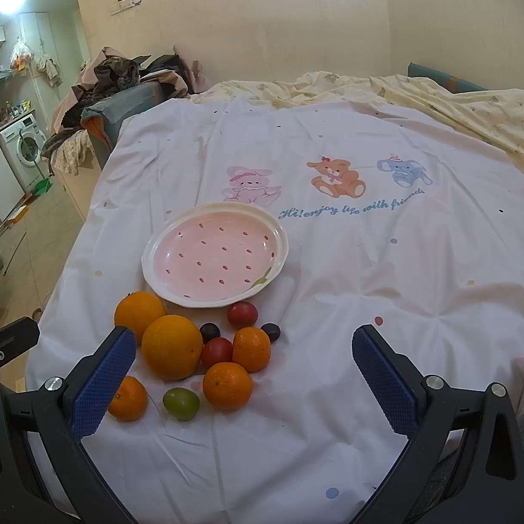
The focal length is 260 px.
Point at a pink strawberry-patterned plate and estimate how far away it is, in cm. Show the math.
Pixel: (153, 272)
Endpoints: (141, 261), (288, 249)
Span in the image = sqrt((288 - 141)**2 + (261 - 249)**2) = 147 px
Actual span ~ 19.9 cm
Distance = focal length * actual span / span in the image = 260 * 19.9 / 147 = 35.2 cm
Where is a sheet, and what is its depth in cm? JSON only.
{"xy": [383, 289], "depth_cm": 28.6}
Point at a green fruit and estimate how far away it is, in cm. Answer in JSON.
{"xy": [181, 403], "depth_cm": 19.6}
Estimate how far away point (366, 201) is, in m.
0.41
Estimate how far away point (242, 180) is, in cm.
50.5
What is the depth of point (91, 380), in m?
0.07
